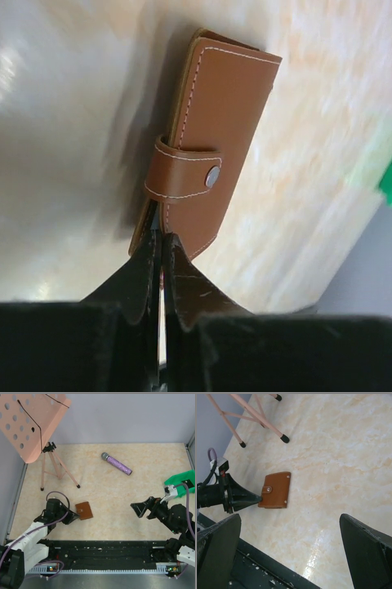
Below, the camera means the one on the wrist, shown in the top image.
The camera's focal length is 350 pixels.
Prompt: Looking at this photo, what's the depth of the card holder at (221, 123)? Round it.
Response: about 15 cm

Prompt: Depth reading at the metal snap at (212, 173)? Round it.
Response: about 16 cm

Prompt: Need depth of the spot at (306, 237) from the camera. Round it.
Response: about 44 cm

Prompt: Need to know the nearer one: the spot at (315, 277) or the strap at (179, 173).
Response: the strap at (179, 173)

Prompt: Please estimate how far the strap at (179, 173) lies from the card holder at (221, 123). Round it.
Response: about 3 cm

Prompt: I need to know which of the spot at (366, 32) and the spot at (134, 142) is farther from the camera.
Response: the spot at (366, 32)

Prompt: Given the spot at (241, 157) and the spot at (355, 35), return the one farther from the camera.
Response: the spot at (355, 35)

Prompt: Along the viewing direction, how far away is the spot at (281, 164)? Round it.
Response: about 27 cm

